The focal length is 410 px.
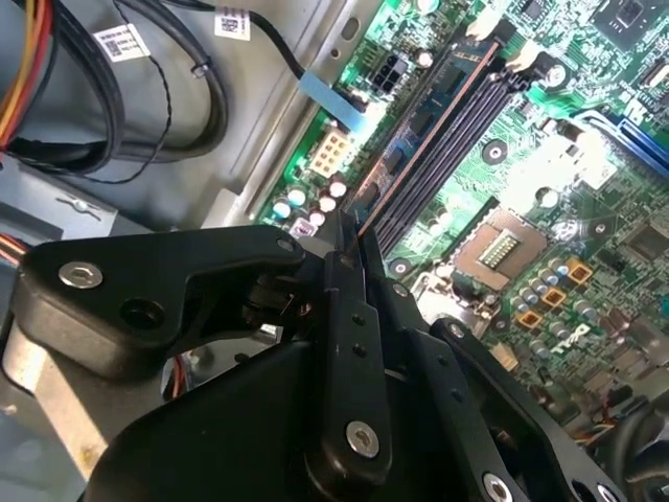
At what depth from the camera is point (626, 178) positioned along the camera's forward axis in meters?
0.20

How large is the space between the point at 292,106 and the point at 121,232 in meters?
0.10

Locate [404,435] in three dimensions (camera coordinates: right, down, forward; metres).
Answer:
(0.013, 0.034, 0.075)

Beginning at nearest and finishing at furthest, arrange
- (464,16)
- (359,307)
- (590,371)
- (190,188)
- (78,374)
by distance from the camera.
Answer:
(78,374), (359,307), (464,16), (190,188), (590,371)

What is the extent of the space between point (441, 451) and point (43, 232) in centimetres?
16.9

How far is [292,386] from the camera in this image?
76 mm

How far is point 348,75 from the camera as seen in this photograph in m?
0.18

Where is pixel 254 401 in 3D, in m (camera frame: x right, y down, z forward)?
(-0.013, 0.025, 0.069)

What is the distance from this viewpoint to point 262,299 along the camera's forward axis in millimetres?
108

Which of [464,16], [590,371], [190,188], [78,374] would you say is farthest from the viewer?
[590,371]

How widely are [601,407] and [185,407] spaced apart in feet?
0.90

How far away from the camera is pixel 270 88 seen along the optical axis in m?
0.19

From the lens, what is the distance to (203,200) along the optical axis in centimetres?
21.9

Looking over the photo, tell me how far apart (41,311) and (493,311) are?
0.22 metres

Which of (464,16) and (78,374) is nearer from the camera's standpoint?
(78,374)

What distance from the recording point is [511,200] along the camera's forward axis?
0.679 feet

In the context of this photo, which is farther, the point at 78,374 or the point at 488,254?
the point at 488,254

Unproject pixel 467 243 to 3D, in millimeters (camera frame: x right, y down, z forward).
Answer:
(70, -4, 217)

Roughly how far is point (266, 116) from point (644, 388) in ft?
0.86

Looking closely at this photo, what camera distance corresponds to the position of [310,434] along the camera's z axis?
64 millimetres

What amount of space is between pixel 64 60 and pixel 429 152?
0.17m

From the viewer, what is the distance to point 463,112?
0.589ft
